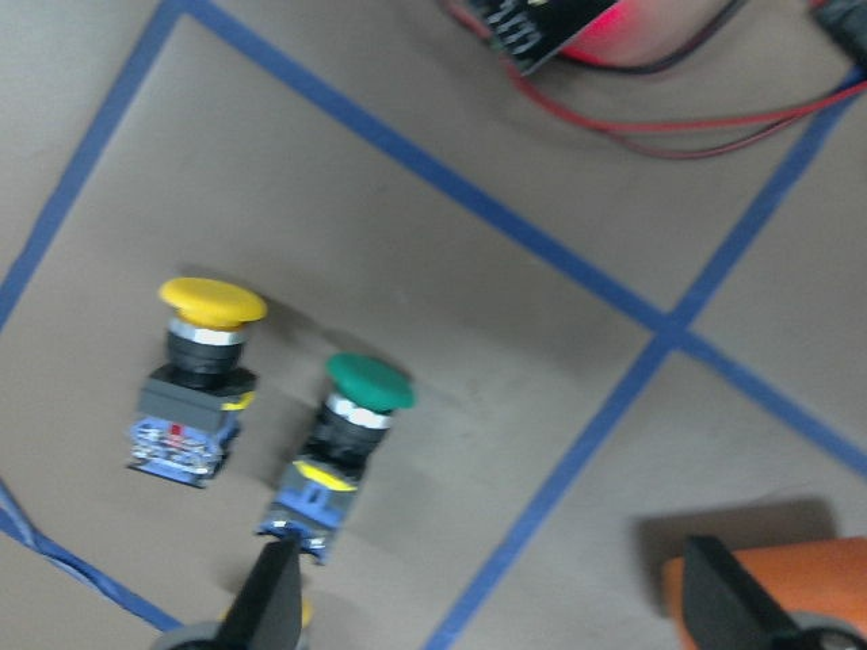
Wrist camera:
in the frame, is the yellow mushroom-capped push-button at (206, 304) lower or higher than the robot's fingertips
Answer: The yellow mushroom-capped push-button at (206, 304) is higher in the frame.
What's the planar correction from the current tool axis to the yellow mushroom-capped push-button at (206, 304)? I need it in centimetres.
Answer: Move the gripper 10.0 centimetres left and 5.7 centimetres up.
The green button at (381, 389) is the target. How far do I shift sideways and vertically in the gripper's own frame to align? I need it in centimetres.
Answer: Aligning the claw with the green button at (381, 389) in the end effector's frame takes 3.5 centimetres left and 2.4 centimetres up.
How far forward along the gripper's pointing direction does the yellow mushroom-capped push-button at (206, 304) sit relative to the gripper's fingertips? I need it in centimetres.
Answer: Something like 8.2 centimetres.
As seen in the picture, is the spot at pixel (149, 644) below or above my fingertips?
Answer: The spot at pixel (149, 644) appears below the fingertips in the picture.
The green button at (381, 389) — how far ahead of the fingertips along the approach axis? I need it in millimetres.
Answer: Estimated 88 millimetres.
